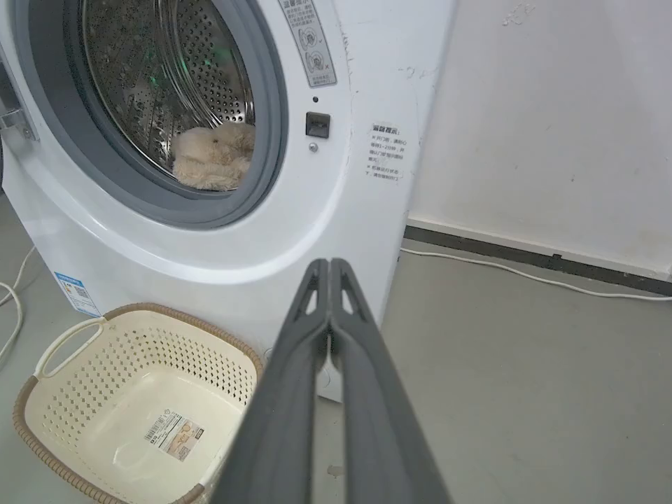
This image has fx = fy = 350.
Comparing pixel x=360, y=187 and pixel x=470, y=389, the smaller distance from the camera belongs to pixel x=360, y=187.
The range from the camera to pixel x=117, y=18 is 47.1 cm.
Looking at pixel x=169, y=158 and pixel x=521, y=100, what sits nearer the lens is pixel x=169, y=158.
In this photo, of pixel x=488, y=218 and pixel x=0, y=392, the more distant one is pixel x=488, y=218.
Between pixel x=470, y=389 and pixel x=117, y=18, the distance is 83.9 cm.
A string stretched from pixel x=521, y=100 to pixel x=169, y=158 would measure 69.8 cm.
